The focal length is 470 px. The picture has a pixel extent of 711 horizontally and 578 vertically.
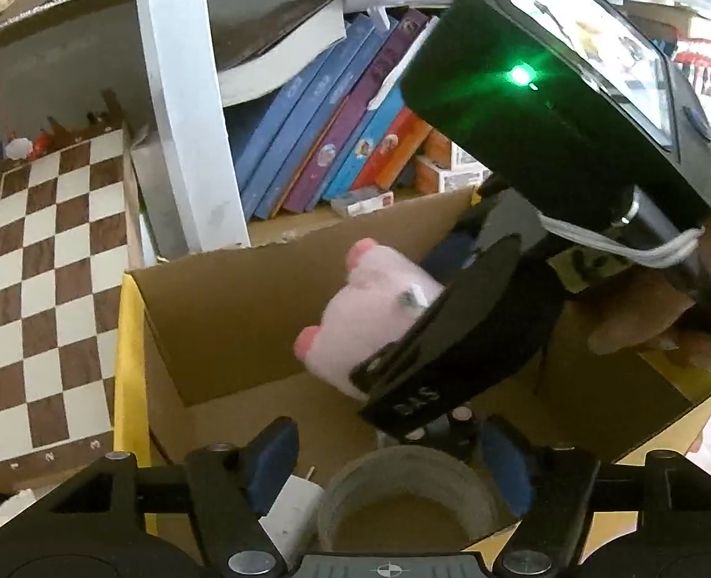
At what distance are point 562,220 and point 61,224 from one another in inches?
13.41

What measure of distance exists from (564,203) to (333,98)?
36.6cm

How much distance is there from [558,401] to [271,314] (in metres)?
0.191

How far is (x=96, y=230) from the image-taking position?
11.89 inches

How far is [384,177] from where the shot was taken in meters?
0.458

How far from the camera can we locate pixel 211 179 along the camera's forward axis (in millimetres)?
325

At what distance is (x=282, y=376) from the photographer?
0.332 m

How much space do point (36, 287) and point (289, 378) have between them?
0.200m

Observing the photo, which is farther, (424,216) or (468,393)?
(424,216)

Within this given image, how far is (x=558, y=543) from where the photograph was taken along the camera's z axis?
5.9cm

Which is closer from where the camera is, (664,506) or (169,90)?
(664,506)

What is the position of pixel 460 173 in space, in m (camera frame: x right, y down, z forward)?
(0.099, -0.112, 0.431)

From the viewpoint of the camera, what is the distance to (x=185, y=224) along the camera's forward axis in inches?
13.87

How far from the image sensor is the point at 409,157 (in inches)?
17.60

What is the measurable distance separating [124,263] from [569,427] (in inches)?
12.22

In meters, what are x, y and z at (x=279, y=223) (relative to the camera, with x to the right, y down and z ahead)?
(-0.074, -0.064, 0.448)

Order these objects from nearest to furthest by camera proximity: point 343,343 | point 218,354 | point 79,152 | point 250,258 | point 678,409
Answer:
1. point 678,409
2. point 343,343
3. point 250,258
4. point 218,354
5. point 79,152

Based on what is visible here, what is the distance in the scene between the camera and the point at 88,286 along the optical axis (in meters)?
0.281

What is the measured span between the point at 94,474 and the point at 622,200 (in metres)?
0.121

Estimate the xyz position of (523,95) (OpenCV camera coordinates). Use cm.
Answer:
(3.1, -3.7, 7.9)

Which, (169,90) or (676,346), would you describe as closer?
(676,346)

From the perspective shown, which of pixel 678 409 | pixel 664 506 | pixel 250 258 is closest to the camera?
pixel 664 506

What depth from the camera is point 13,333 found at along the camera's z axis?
0.260 m
